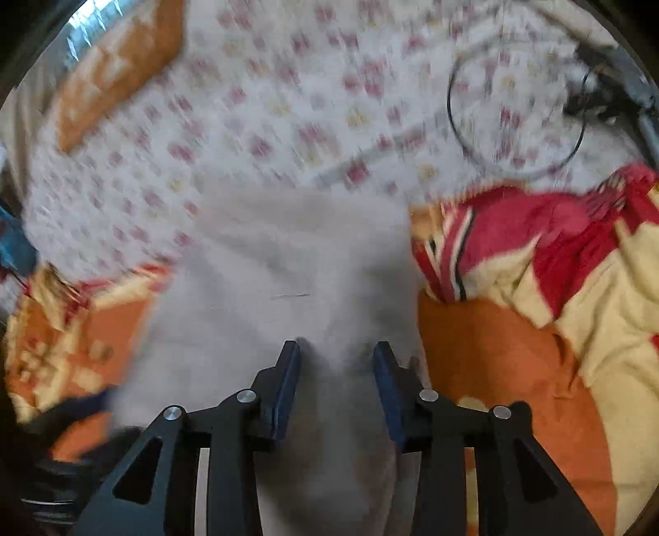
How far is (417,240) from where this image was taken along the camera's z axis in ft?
0.833

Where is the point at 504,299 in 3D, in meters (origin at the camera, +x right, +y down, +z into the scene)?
(0.151, 0.015, 0.187)

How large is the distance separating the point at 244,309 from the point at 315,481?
0.352 feet

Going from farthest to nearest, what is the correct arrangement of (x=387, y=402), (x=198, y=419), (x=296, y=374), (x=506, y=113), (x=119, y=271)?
1. (x=119, y=271)
2. (x=506, y=113)
3. (x=296, y=374)
4. (x=387, y=402)
5. (x=198, y=419)

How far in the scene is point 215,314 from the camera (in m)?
0.151

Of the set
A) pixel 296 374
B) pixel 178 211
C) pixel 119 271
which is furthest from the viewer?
pixel 119 271

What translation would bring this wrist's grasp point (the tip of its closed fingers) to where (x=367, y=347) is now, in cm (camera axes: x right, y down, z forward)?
(1.7, -0.2, 0.1)

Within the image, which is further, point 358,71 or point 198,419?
point 358,71

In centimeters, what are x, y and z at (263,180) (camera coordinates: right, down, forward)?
(-8.6, -12.4, 28.4)

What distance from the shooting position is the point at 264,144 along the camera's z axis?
0.892ft

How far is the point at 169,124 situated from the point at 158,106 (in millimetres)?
47

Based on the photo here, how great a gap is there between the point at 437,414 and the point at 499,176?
30.0 centimetres

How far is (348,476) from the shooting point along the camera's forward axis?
0.090 m

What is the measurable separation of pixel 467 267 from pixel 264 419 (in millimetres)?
205

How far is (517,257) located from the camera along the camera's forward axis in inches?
6.97

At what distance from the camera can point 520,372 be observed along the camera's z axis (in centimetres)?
14.3

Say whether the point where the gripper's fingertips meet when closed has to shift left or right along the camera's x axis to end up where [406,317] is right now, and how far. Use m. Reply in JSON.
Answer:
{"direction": "right", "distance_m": 0.041}

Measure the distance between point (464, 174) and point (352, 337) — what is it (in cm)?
25.5

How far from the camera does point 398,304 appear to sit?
0.146 m

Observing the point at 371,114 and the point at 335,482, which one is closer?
the point at 335,482

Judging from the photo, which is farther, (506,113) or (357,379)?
(506,113)

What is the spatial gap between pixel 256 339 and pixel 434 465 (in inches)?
4.53

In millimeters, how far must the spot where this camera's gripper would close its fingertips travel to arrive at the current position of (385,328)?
30

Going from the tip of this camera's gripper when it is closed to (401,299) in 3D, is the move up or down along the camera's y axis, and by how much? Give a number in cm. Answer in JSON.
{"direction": "up", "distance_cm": 2.6}

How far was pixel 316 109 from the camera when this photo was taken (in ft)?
0.840

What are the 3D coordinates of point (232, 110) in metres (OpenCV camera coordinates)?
(-0.140, -0.236, 0.270)

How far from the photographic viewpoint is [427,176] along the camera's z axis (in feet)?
0.883
